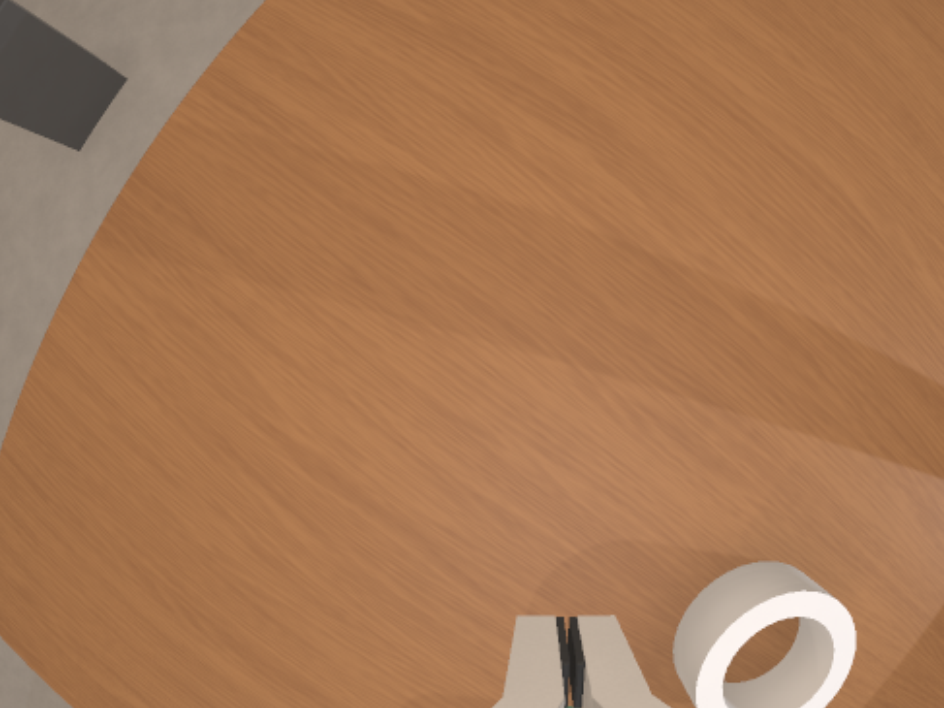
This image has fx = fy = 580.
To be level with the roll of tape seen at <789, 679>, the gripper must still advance 19.2 cm.
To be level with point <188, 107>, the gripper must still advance 19.5 cm.
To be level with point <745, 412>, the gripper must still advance 21.1 cm.
